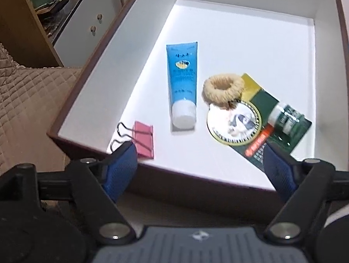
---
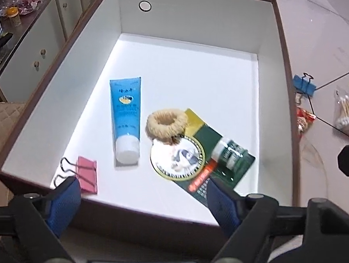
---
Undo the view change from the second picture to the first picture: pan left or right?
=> right
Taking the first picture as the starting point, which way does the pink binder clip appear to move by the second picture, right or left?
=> left
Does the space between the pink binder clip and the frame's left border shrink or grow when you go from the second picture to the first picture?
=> grow
